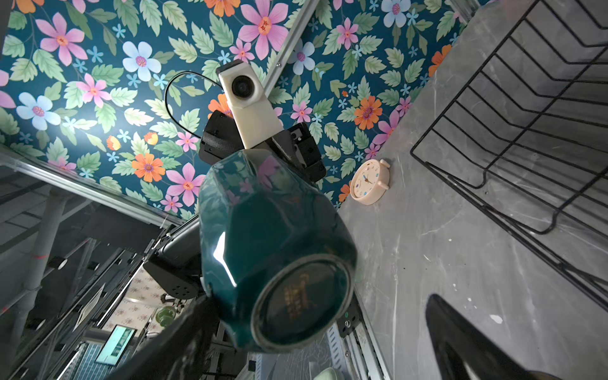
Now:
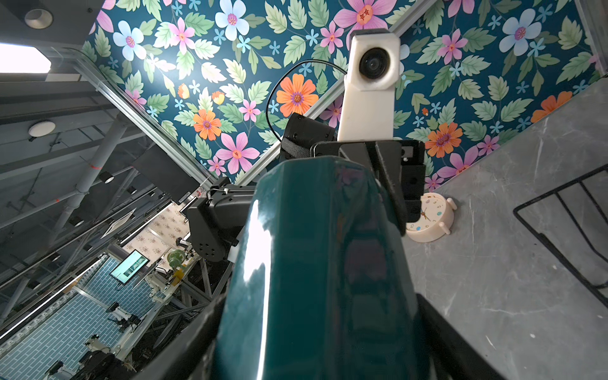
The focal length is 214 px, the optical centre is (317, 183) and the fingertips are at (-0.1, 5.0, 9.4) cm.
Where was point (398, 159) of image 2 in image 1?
[290, 141]
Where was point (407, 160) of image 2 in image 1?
[301, 139]
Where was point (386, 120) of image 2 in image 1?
[273, 120]
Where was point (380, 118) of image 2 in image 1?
[268, 120]
